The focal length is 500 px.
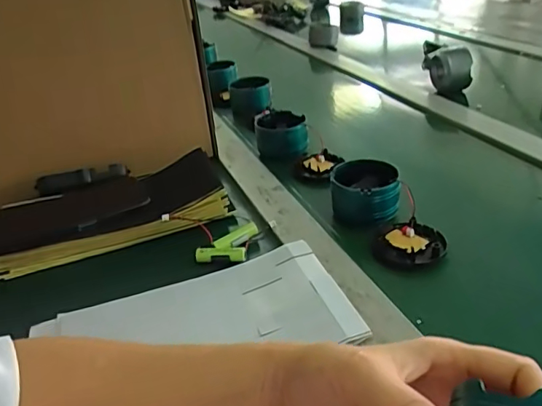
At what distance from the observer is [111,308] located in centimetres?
46.6

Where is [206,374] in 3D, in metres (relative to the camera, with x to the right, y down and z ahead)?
(-0.034, 0.091, 0.264)

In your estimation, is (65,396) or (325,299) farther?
(325,299)

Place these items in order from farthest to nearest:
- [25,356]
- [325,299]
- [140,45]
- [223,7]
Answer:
[223,7] → [140,45] → [325,299] → [25,356]

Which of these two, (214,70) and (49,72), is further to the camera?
(214,70)

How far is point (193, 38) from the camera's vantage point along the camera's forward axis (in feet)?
1.985

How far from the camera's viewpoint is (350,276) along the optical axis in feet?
1.535

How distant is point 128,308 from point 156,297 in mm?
28

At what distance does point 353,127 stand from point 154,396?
1.153 m

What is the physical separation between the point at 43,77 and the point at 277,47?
1.002 meters

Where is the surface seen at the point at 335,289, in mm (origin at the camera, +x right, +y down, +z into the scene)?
(58, 78, 450)

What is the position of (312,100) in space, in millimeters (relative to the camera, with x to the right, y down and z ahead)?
(112, -273, 1333)

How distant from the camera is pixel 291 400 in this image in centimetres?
24.3

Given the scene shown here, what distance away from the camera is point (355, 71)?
117.0 cm

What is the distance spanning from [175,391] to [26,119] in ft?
1.730

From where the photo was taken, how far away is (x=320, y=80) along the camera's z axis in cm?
129.7

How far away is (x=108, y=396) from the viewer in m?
0.263

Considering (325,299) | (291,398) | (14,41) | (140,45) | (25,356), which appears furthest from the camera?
(140,45)

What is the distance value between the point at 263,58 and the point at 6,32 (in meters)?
1.093

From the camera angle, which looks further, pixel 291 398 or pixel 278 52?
pixel 278 52

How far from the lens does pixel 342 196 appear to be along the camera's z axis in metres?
0.538

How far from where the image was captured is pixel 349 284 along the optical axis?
18.11 inches

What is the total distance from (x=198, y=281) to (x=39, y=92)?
0.313m
